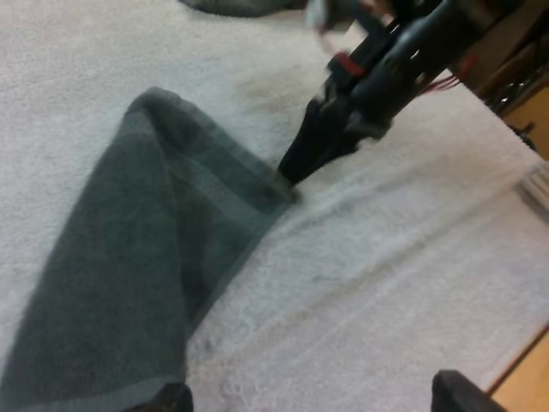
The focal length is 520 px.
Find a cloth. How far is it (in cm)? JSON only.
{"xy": [176, 205], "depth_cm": 41.3}
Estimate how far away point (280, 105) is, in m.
0.535
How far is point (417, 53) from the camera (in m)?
0.358
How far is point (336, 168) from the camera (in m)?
0.506
